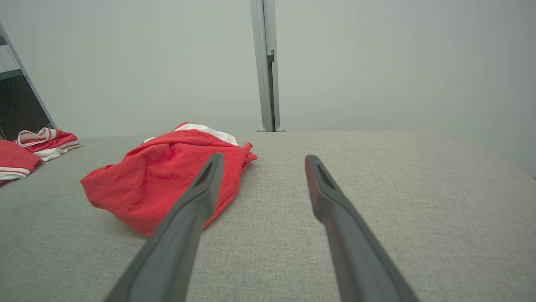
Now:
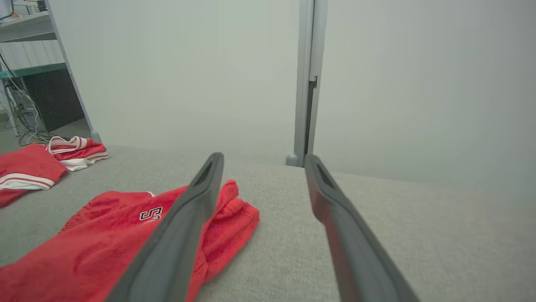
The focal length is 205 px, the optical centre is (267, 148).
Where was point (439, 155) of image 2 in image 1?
[389, 111]
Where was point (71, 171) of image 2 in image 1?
[45, 161]
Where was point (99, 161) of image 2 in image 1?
[71, 149]
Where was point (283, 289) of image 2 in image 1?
[247, 208]
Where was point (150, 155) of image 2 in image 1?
[121, 139]
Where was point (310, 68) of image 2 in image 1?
[266, 44]
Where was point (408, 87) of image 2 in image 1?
[355, 52]
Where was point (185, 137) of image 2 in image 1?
[156, 126]
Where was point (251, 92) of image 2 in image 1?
[214, 72]
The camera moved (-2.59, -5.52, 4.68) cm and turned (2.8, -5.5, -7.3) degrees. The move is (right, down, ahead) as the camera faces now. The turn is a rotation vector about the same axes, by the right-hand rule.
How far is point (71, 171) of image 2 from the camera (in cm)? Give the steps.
Same point in image 1: (45, 161)
Lens distortion: too large to triangulate
Estimated depth ≈ 40.0 cm
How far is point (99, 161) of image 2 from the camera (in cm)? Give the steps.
Same point in image 1: (71, 149)
Lens distortion: too large to triangulate
Estimated depth ≈ 44.4 cm
